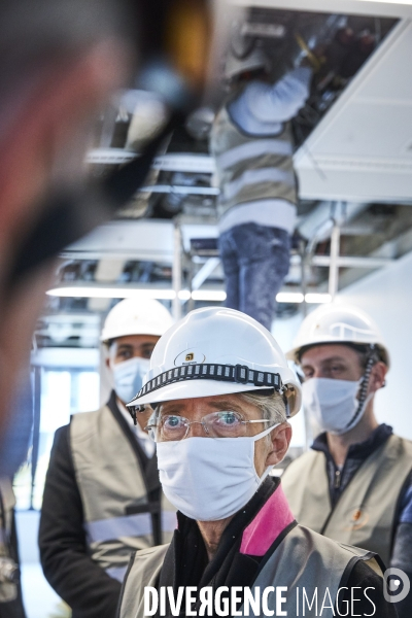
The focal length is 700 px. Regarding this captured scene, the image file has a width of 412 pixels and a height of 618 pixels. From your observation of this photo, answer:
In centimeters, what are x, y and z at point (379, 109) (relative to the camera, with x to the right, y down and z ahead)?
(93, -106, 374)

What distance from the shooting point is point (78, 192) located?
0.35 meters

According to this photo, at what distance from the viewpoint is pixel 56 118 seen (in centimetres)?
32

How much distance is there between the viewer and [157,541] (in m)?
2.24

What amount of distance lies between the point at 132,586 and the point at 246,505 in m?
0.28

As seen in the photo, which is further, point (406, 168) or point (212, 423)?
point (406, 168)

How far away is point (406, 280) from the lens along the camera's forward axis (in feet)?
18.7

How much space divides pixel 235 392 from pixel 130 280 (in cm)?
660

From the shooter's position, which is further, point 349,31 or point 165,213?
point 165,213

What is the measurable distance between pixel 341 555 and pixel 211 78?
1.03m

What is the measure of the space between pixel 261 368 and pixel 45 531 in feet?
3.75

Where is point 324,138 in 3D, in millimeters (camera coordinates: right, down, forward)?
(705, -1010, 4160)

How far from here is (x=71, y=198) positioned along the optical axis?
0.35m

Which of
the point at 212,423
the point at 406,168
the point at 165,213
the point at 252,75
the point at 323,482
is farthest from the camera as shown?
the point at 165,213

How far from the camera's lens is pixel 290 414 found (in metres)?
1.52

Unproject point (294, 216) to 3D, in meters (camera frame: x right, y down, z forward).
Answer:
(0.34, -0.35, 2.70)

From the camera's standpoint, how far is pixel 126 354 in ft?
8.56

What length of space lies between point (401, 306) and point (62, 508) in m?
3.70

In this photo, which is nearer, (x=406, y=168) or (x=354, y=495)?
(x=354, y=495)

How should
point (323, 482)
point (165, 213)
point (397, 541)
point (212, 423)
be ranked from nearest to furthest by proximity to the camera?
point (212, 423)
point (397, 541)
point (323, 482)
point (165, 213)

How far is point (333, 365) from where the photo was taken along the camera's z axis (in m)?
2.46

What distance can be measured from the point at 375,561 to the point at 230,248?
159cm

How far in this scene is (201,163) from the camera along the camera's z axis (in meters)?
4.57
